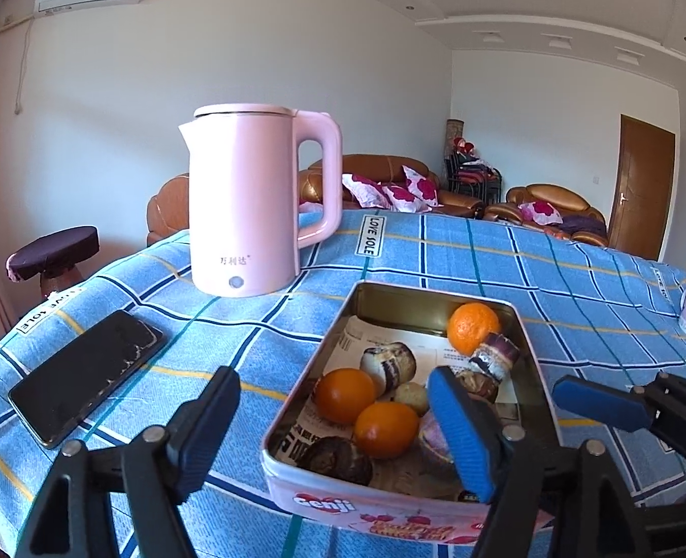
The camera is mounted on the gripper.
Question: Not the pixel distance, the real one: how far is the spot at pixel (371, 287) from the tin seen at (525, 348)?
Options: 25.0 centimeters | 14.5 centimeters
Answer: 14.5 centimeters

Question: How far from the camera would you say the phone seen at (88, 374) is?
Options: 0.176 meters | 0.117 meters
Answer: 0.176 meters

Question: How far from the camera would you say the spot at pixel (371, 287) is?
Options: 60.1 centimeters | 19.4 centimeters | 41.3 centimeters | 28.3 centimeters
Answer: 28.3 centimeters

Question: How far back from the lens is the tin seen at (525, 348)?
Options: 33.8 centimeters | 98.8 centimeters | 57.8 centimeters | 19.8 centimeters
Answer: 19.8 centimeters

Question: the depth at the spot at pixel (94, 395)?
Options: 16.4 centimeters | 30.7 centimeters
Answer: 16.4 centimeters

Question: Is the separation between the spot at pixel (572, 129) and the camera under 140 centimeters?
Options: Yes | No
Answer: No

